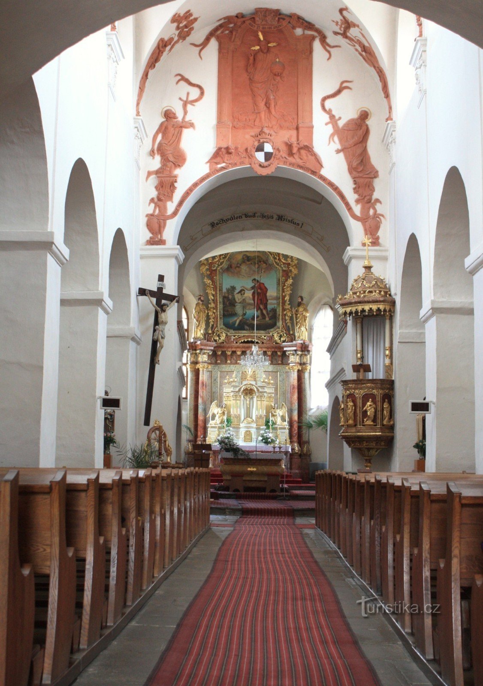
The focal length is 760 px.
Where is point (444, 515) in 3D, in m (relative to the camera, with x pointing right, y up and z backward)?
(0.93, -0.79, -3.51)

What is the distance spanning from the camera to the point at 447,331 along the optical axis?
9211 millimetres

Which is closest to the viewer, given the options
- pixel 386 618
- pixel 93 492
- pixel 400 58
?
pixel 93 492

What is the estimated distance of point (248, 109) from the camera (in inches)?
558

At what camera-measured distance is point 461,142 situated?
26.2 feet

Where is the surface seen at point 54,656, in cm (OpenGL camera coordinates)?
(-72, -121, -294)

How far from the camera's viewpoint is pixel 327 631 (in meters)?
4.07

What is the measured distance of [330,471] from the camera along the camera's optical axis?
926 centimetres

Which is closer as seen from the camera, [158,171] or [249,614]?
[249,614]

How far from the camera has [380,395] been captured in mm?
12344

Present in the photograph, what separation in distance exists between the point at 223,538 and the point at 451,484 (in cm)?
602

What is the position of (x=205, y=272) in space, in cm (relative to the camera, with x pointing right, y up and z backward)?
(-117, 229, -2455)

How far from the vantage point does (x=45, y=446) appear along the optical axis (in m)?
7.00

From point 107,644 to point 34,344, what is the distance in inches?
151

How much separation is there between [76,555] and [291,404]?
20.7m

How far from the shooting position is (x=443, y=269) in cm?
945

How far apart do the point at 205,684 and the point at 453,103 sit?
713cm

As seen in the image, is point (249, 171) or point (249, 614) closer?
point (249, 614)

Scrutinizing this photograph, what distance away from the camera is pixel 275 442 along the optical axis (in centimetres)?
2220

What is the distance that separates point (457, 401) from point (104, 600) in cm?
610

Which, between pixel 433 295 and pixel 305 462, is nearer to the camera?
pixel 433 295

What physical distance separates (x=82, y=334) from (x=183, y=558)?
12.0ft

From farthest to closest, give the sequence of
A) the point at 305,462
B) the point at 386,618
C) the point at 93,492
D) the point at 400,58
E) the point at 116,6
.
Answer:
1. the point at 305,462
2. the point at 400,58
3. the point at 116,6
4. the point at 386,618
5. the point at 93,492
